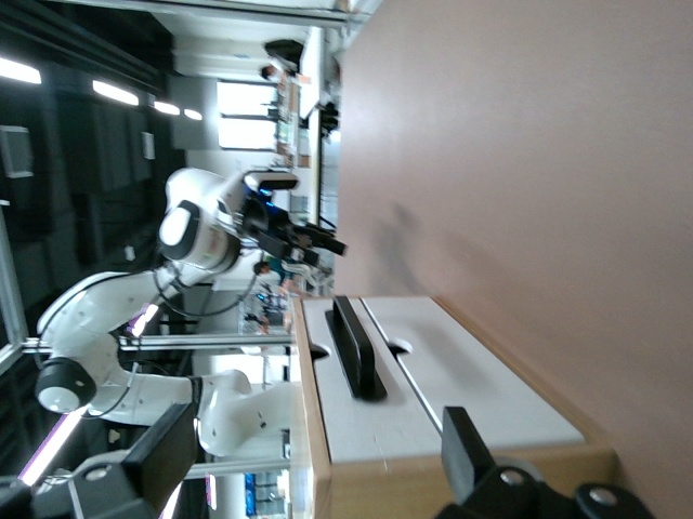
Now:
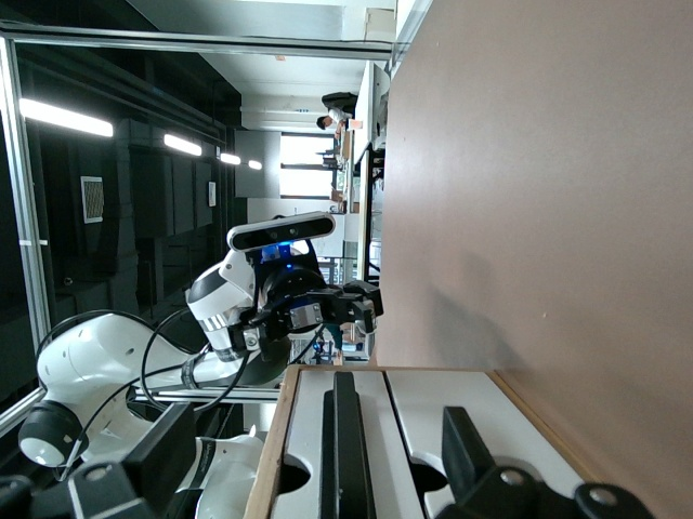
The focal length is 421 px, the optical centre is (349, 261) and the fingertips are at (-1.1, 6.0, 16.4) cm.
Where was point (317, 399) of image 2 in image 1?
[321, 315]
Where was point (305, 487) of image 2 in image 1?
[329, 357]
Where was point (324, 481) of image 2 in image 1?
[341, 353]
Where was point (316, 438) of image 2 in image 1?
[327, 335]
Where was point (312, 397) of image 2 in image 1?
[317, 314]
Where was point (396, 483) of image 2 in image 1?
[382, 355]
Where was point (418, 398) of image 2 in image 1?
[386, 313]
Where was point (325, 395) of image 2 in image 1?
[325, 313]
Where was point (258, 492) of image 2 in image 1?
[303, 361]
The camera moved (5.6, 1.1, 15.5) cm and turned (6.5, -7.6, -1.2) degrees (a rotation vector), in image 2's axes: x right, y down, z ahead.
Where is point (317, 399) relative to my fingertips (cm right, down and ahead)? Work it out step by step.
Same point in image 1: (321, 315)
Lens distortion: small
Corrected for the turn = (321, 315) rotated by (-6.5, 7.6, 1.2) degrees = (375, 365)
Disparity in x = 375 - 317 = 58 px
Pixels from centre = 375 - 349 = 26 px
Depth = (focal length * move right - pixels from centre * move ahead) / disparity = (421 * 5.6 - 26 * 15.5) / 58 = (2357.6 - 403) / 58 = 1954.6 / 58 = 33.7 cm
Right of the camera = (x - centre x) * depth / focal length = (317 - 349) * 33.7 / 421 = -2.6 cm
Down from the camera = (y - centre y) * depth / focal length = (399 - 261) * 33.7 / 421 = 11.0 cm
Offset = (right, down, depth) - fingertips = (-2.6, 11.0, 33.7) - (-1.1, 6.0, 16.4) = (-1.5, 5.0, 17.3) cm
Between the fingers? no
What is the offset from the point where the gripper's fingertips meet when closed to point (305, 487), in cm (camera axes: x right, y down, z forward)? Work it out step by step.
Same point in image 1: (329, 357)
Lens distortion: small
Corrected for the turn = (329, 357) rotated by (-6.5, 7.6, 1.2) degrees = (383, 409)
Disparity in x = 383 - 305 = 78 px
Pixels from centre = 383 - 349 = 34 px
Depth = (focal length * move right - pixels from centre * move ahead) / disparity = (421 * 5.6 - 34 * 15.5) / 78 = (2357.6 - 527) / 78 = 1830.6 / 78 = 23.5 cm
Right of the camera ~ -2.4 cm
Down from the camera ~ 12.8 cm
Offset = (right, down, depth) - fingertips = (-2.4, 12.8, 23.5) - (-1.1, 6.0, 16.4) = (-1.3, 6.8, 7.1) cm
Between the fingers? no
